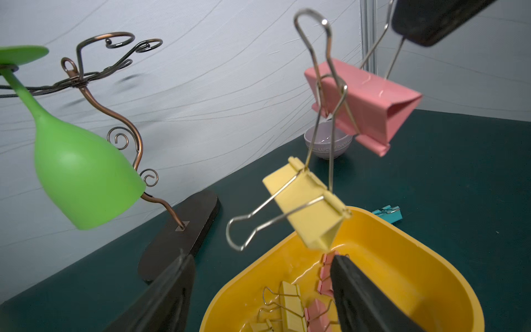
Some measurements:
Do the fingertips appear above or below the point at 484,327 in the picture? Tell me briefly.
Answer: In the picture, the fingertips are above the point at 484,327.
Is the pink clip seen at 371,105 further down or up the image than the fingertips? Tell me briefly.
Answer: In the image, the pink clip seen at 371,105 appears further up.
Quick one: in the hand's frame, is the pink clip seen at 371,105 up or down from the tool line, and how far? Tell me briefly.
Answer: Moving 74 mm up aligns it.
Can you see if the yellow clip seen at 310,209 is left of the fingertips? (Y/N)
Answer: N
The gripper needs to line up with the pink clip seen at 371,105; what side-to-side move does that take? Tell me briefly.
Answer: Roughly 39 mm right for the pink clip seen at 371,105.
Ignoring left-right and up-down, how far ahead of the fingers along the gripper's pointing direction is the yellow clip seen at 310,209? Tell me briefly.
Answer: 12 mm.
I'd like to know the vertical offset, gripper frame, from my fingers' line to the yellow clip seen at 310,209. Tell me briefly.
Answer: That's 24 mm up, gripper frame.
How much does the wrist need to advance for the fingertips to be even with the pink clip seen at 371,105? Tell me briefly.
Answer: Around 6 mm forward.
